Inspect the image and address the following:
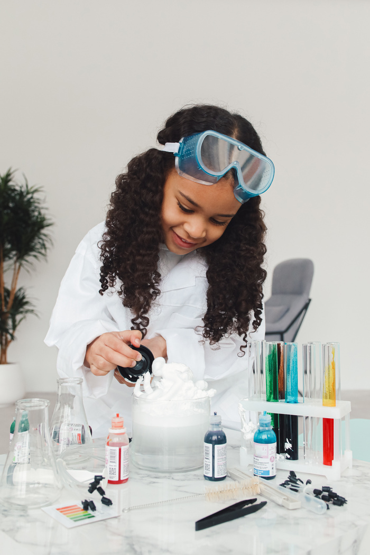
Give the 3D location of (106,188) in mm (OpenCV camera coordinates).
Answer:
(-727, -824, 4297)

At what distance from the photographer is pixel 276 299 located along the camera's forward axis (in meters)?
3.60

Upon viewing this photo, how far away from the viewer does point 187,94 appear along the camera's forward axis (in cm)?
430

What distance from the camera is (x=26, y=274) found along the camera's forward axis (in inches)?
166

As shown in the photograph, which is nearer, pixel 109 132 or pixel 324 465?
pixel 324 465

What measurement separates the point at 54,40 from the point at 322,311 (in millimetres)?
3473

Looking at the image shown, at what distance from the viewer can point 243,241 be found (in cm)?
138

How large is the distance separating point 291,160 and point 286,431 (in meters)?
3.83

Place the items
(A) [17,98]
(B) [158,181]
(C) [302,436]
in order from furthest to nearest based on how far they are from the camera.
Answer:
(A) [17,98]
(B) [158,181]
(C) [302,436]

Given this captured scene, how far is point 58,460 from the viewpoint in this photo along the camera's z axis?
0.84 metres

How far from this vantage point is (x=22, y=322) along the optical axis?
4.19 metres

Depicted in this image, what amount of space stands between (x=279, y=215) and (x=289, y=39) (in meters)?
1.64

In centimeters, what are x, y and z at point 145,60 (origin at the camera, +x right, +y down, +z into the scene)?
(-37, -200, 428)

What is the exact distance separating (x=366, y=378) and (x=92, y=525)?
4109 millimetres

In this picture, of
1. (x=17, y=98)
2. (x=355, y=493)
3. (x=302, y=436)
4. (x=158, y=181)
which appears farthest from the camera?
(x=17, y=98)

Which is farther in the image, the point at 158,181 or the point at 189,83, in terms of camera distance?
the point at 189,83

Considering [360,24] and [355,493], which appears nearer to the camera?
[355,493]

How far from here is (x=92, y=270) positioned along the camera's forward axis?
128 cm

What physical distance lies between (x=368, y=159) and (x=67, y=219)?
9.31ft

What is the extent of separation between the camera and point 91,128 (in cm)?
428

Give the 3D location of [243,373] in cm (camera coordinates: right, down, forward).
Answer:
(18, 29, 140)

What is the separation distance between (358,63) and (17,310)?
3.78m

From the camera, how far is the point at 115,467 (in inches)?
30.1
